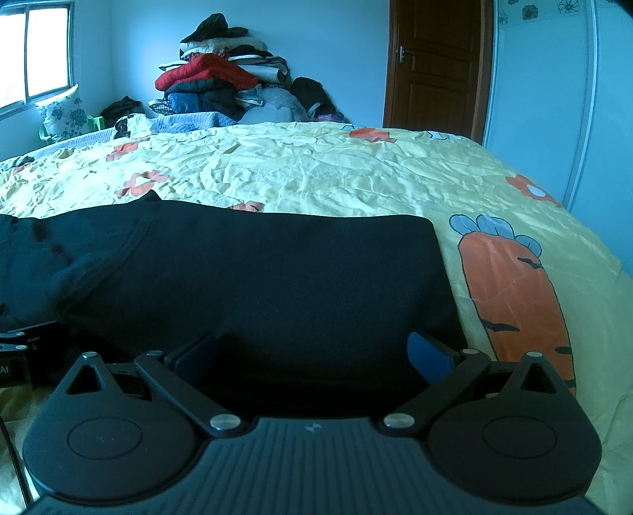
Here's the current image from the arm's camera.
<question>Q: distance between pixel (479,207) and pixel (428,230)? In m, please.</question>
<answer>0.115 m</answer>
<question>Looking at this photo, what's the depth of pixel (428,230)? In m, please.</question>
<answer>0.230 m</answer>
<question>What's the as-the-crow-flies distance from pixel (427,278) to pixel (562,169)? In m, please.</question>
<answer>0.857 m</answer>
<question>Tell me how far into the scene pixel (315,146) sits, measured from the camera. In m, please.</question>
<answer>0.469 m</answer>
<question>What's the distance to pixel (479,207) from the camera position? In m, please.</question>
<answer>0.291 m</answer>
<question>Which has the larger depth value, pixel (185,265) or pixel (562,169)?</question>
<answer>pixel (562,169)</answer>
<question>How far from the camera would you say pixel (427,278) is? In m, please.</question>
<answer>0.189 m</answer>
